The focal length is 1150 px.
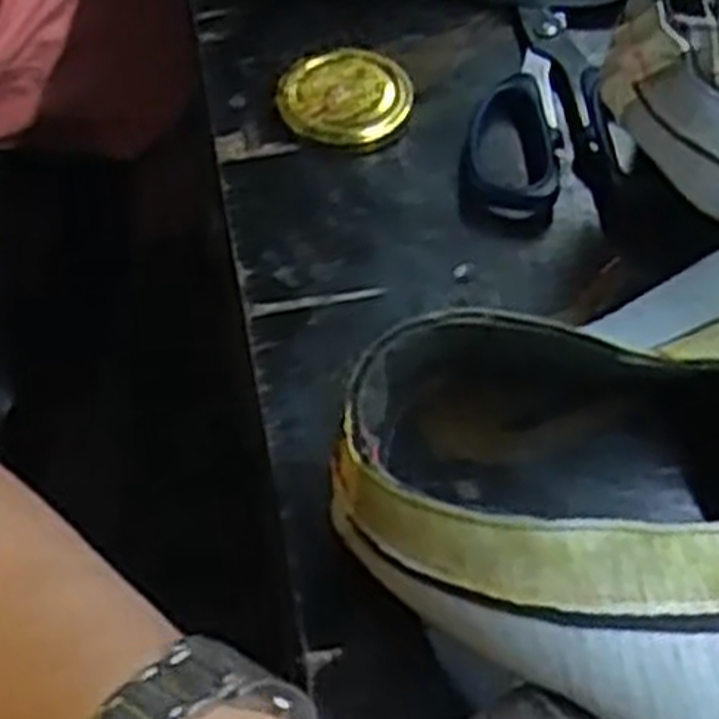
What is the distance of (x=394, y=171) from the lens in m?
0.47

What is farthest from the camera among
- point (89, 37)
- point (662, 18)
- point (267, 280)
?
point (89, 37)

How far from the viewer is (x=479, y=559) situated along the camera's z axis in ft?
0.96

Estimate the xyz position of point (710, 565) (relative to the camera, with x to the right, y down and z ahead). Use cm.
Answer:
(9.0, 5.2, 30.5)

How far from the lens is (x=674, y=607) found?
30.2cm

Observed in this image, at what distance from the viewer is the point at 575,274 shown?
436mm

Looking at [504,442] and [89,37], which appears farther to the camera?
[89,37]

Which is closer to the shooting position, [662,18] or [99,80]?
[662,18]

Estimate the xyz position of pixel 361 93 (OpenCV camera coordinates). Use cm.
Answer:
(0.1, -11.1, 47.3)

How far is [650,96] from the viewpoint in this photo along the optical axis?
1.217ft

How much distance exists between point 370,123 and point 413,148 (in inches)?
0.81

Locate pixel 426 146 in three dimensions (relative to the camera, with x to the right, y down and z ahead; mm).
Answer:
(28, -88, 472)

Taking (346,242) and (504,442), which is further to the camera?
(346,242)

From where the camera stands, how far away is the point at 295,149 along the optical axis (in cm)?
47.2

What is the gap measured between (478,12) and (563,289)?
0.15 metres

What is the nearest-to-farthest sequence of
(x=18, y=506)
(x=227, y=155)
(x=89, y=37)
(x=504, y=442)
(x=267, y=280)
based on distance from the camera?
(x=18, y=506), (x=504, y=442), (x=267, y=280), (x=227, y=155), (x=89, y=37)

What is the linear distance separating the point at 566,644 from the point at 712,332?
0.420 ft

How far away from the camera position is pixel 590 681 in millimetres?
306

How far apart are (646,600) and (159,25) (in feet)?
1.85

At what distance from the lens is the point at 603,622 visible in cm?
30.0

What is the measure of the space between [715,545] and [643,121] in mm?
150

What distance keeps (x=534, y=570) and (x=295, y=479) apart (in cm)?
11.4

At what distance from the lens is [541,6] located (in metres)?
0.50
